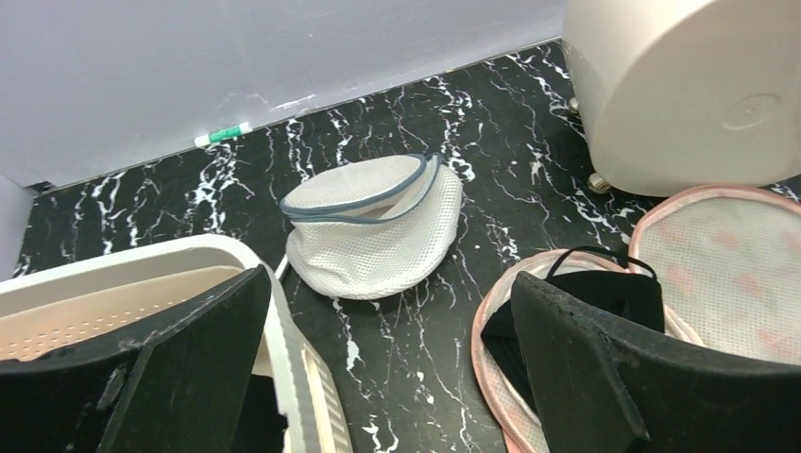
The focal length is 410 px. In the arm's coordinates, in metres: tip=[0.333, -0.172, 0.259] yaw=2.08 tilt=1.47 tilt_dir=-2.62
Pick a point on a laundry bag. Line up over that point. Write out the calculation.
Laundry bag: at (371, 212)
Spot straight below the gripper: (424, 410)
Error right in the image ≈ -0.040 m
Error up in the image ≈ 0.159 m
Image right, in the arm's axes = (cos(yaw), sin(yaw)) = (cos(2.08), sin(2.08)) = (-0.487, 0.873)
Image up, in the arm's axes = (-sin(yaw), cos(yaw)) = (-0.873, -0.487)
Move = error right × image right + error up × image up = -0.040 × (-0.487, 0.873) + 0.159 × (-0.873, -0.487) = (-0.119, -0.112) m
New position = tip + move = (0.333, -0.172) + (-0.119, -0.112) = (0.214, -0.284) m
Length of the move = √((-0.119)² + (-0.112)²) = 0.163 m
Lined up already (within 0.02 m)? 0.163 ≥ 0.02, so no
